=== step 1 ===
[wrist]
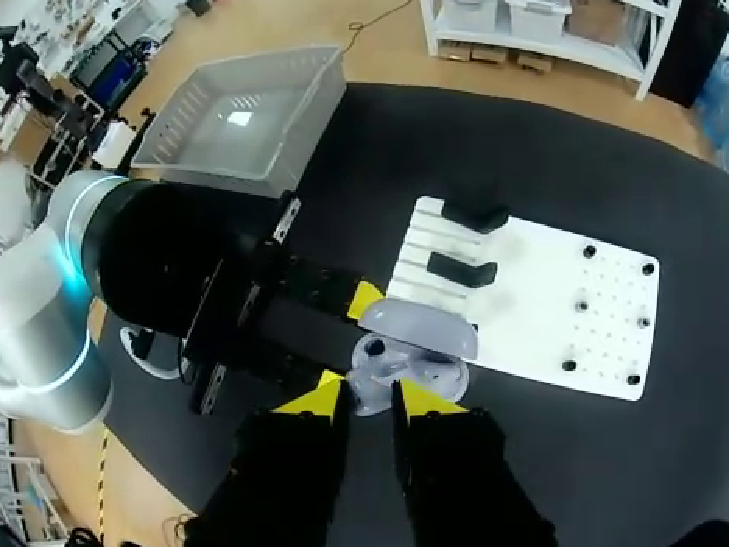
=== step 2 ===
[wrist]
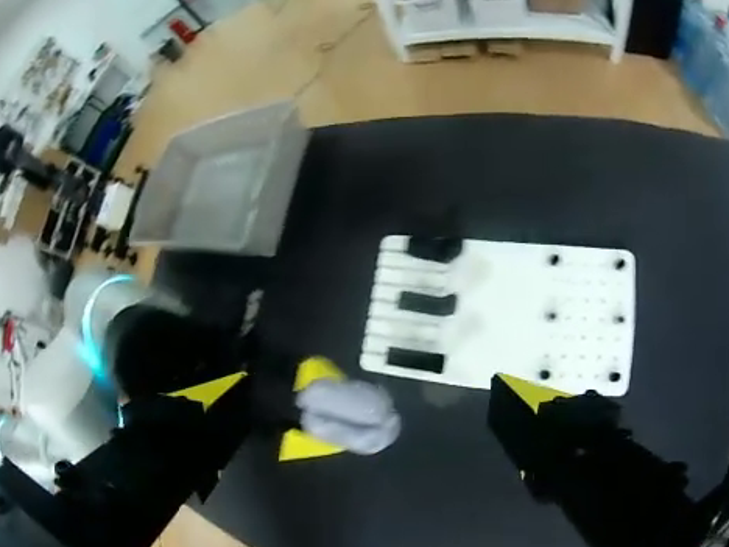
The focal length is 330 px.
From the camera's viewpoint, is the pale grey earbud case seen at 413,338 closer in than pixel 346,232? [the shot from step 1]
yes
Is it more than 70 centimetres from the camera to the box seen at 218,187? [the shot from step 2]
no
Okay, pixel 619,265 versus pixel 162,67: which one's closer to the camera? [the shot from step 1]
pixel 619,265
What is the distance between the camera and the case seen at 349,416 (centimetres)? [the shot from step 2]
15
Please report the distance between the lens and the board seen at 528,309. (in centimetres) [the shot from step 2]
31
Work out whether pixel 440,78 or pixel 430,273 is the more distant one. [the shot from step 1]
pixel 440,78
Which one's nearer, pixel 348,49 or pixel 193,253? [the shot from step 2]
pixel 193,253
